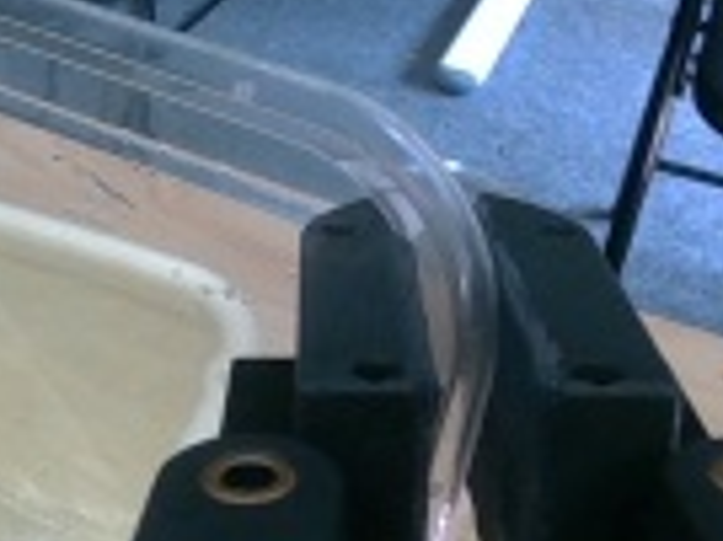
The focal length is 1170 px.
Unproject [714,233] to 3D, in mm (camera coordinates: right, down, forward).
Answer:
(441, -48, 1474)

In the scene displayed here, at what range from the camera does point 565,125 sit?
1.64 m

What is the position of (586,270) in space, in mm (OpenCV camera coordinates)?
(17, 0, 92)

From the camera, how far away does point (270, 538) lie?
6.6 centimetres

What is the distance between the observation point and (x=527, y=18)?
72.25 inches

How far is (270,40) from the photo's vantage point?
174.2 centimetres

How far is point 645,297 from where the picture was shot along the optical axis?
4.560 ft

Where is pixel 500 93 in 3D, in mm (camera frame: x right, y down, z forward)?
(199, -256, 1686)

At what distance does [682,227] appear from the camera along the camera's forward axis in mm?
1482

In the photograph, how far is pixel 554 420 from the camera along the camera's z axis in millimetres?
76

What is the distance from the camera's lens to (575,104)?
167.7 centimetres

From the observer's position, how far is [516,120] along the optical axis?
1638 millimetres
